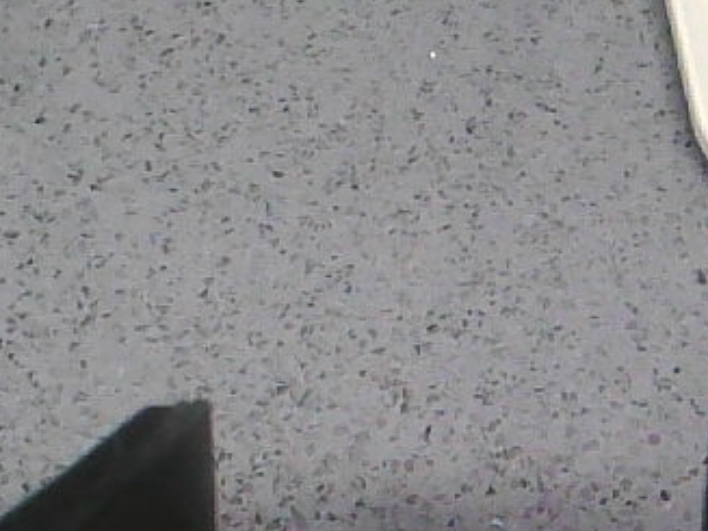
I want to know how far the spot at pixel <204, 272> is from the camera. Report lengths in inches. 10.6 in
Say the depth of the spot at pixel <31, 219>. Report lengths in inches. 10.9 in
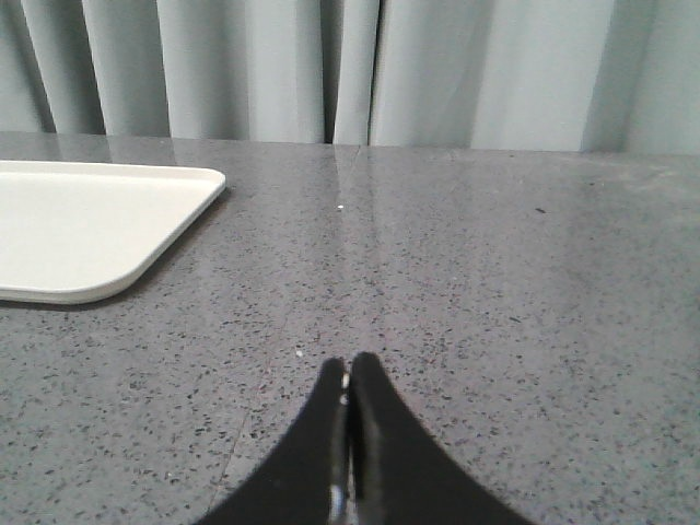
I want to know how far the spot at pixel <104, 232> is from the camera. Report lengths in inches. 15.2 in
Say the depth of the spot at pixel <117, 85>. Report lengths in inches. 25.5 in
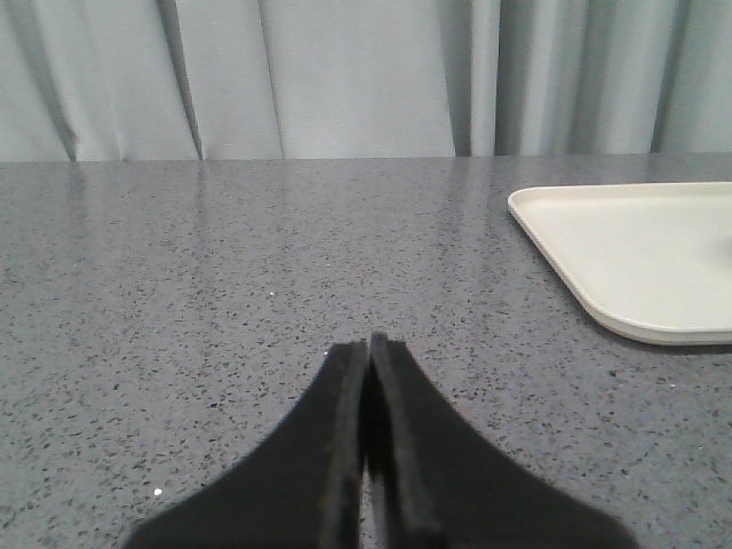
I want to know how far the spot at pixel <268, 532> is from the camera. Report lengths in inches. 2.2 in
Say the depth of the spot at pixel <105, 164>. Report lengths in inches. 23.5 in
